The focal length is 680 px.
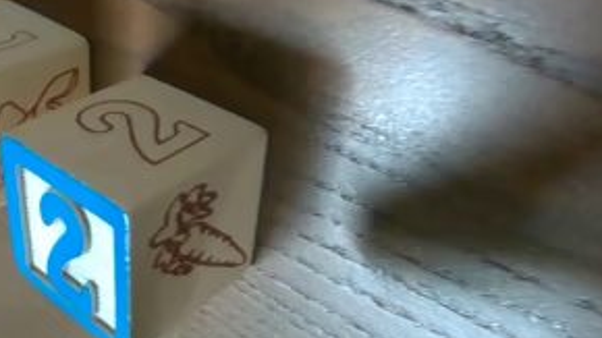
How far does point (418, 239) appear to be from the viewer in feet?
0.32

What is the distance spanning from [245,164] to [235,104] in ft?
0.04

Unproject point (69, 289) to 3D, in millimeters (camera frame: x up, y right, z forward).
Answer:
(-18, -35, 98)

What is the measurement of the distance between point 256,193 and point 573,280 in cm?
4.5

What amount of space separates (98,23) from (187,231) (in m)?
0.05

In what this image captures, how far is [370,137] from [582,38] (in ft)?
0.09

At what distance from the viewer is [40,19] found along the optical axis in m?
0.12

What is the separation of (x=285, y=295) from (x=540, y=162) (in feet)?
0.17

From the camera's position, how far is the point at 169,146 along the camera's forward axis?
9.5cm

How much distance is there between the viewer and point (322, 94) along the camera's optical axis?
0.312 feet

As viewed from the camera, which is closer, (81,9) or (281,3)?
(281,3)

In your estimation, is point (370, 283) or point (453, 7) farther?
point (370, 283)

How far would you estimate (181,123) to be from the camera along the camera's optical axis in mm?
101

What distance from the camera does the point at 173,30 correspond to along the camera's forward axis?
107mm

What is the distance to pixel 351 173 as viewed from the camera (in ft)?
0.32

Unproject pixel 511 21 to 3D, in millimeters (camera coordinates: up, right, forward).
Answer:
(16, 22, 77)

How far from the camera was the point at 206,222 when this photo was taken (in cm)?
9.8

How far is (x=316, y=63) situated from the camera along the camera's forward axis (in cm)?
9.4

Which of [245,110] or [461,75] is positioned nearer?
[461,75]

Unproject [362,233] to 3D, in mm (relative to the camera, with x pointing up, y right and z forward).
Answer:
(-9, 8, 101)
